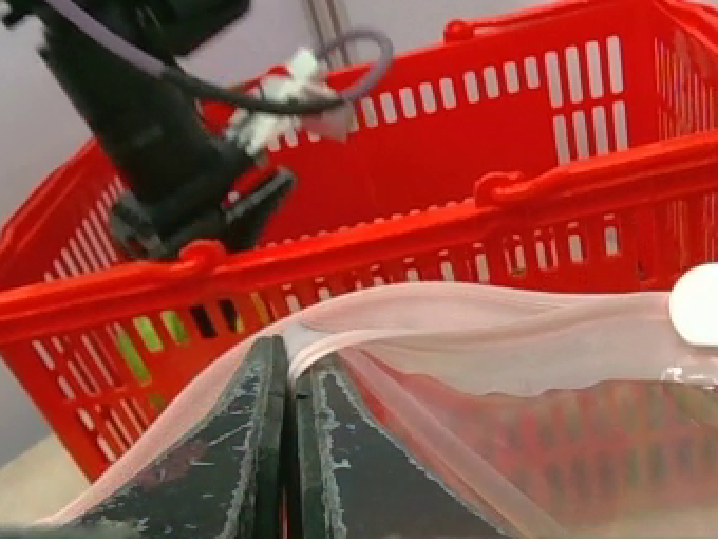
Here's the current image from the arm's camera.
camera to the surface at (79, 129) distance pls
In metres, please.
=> That's 0.840 metres.
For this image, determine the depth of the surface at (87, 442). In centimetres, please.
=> Close to 51.5 centimetres.
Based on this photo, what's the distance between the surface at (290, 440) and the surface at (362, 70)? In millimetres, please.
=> Roughly 617 millimetres in a straight line.
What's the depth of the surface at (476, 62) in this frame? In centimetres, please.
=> 69.3 centimetres, roughly.
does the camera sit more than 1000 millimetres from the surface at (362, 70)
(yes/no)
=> No
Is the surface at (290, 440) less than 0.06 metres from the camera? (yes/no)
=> No
